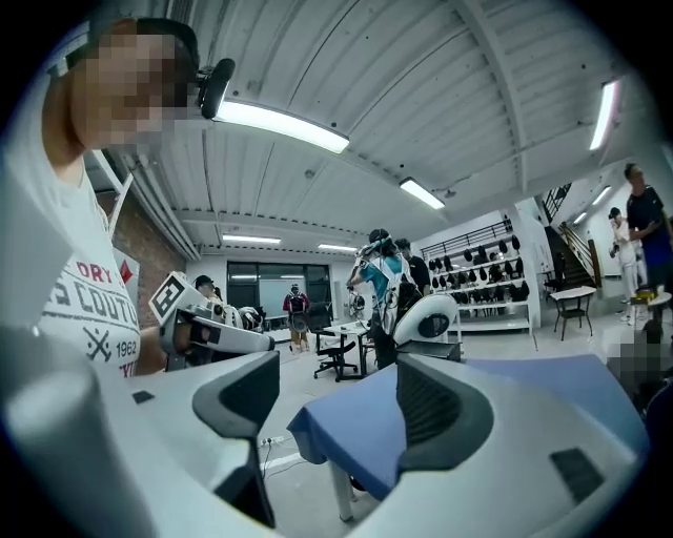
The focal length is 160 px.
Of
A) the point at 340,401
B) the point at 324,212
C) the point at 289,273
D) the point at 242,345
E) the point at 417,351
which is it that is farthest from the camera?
the point at 289,273

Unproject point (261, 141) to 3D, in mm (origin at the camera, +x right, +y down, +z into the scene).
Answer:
(-817, -1382, 1330)

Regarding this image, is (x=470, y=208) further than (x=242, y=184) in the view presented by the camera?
Yes

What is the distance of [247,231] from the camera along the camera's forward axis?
9.917ft

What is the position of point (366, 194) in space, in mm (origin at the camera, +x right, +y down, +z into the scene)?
(482, -1252, 2475)

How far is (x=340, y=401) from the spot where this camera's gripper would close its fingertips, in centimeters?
45.7

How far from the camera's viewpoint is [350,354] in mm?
2474

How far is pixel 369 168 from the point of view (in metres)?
1.756

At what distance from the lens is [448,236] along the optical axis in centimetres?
370.7

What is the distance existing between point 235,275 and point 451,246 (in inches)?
226.88

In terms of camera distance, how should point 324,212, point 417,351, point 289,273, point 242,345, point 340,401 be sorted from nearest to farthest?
1. point 242,345
2. point 340,401
3. point 417,351
4. point 324,212
5. point 289,273

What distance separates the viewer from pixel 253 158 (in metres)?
1.518

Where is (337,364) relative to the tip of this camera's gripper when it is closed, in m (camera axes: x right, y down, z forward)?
(0.000, 1.227, 1.863)

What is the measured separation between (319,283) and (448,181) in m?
3.794

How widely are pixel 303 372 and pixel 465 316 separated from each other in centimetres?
364.8

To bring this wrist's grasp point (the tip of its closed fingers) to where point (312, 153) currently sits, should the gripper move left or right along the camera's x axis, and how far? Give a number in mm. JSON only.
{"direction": "left", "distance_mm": 285}

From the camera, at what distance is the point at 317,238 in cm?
380.7

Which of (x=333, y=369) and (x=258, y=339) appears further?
(x=333, y=369)

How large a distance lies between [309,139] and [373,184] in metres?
1.371

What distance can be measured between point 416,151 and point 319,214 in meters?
1.937

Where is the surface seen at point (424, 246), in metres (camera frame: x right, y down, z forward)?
(2.465, -0.670, 4.158)

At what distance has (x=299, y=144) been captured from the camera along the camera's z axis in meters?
1.291

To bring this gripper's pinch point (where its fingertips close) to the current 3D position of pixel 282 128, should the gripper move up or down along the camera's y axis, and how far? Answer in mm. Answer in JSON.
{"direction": "up", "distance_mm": 1196}

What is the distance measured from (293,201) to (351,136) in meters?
1.377

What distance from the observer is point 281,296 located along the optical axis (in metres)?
4.090

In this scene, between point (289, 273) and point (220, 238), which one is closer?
point (220, 238)

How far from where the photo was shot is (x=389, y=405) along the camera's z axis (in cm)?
34.7
